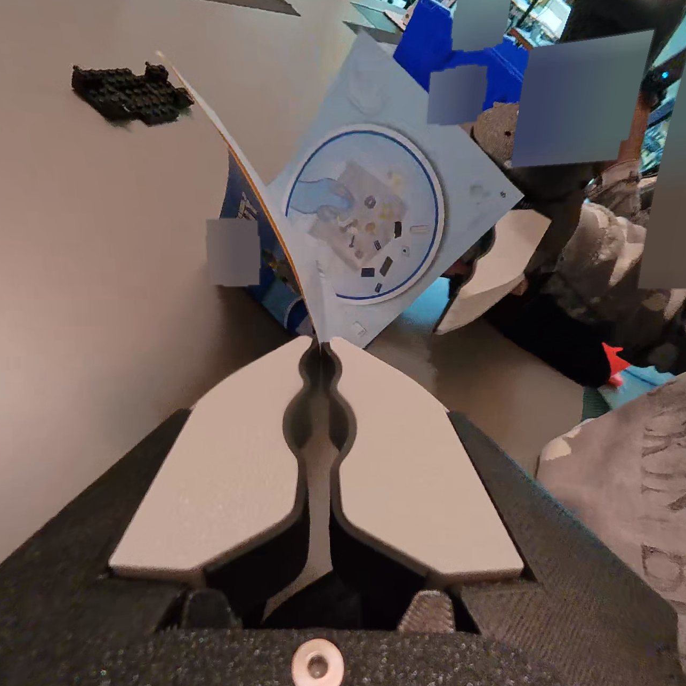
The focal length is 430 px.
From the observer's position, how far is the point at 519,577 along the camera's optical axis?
6.2cm

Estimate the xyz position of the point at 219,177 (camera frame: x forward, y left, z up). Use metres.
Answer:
(0.310, 0.088, 0.115)

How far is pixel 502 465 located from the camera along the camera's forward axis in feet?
0.270

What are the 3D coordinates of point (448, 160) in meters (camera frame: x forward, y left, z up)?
(0.175, -0.041, 0.070)

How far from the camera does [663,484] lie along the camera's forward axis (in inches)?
9.45

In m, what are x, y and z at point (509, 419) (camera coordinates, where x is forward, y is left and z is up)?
(0.327, -0.126, -0.060)

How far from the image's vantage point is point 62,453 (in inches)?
6.02

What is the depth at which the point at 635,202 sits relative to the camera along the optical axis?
635mm

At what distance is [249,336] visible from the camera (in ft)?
0.775

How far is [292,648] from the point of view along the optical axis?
4.8cm

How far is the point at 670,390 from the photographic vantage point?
299 millimetres

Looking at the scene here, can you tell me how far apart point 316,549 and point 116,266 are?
16.9 cm

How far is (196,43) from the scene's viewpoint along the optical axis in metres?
0.416
